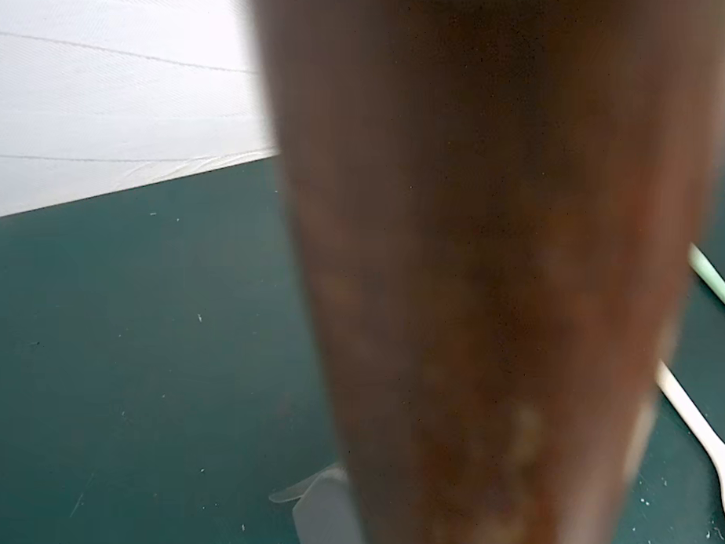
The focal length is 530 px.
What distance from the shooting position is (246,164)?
65.9cm

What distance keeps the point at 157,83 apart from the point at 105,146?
0.080 meters

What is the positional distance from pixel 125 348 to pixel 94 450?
89 millimetres

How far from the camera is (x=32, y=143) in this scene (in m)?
0.568

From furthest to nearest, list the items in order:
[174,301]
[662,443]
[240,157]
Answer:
[240,157] → [174,301] → [662,443]

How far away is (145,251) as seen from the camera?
0.588 metres

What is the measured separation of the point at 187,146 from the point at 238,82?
0.283 feet

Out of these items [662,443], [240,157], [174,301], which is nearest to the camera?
[662,443]

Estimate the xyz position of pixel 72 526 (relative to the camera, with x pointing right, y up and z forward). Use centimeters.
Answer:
(-20.4, -17.6, 42.7)

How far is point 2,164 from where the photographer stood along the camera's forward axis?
572mm

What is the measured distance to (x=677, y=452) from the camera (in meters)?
0.401

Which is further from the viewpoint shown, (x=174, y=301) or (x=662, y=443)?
(x=174, y=301)

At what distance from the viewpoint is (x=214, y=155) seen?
64.7 centimetres

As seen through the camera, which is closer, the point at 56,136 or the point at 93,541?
the point at 93,541

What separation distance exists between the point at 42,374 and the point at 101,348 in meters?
0.046

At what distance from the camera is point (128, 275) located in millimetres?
570

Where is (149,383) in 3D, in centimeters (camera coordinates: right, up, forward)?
(-17.4, -9.2, 49.5)

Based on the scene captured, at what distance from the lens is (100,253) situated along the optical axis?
59.0 centimetres

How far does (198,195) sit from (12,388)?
0.239 metres

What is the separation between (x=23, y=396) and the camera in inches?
19.63

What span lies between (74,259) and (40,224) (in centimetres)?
6.3

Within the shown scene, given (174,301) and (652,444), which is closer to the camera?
(652,444)

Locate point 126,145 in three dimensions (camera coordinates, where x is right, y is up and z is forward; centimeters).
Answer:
(-22.5, 11.5, 60.8)
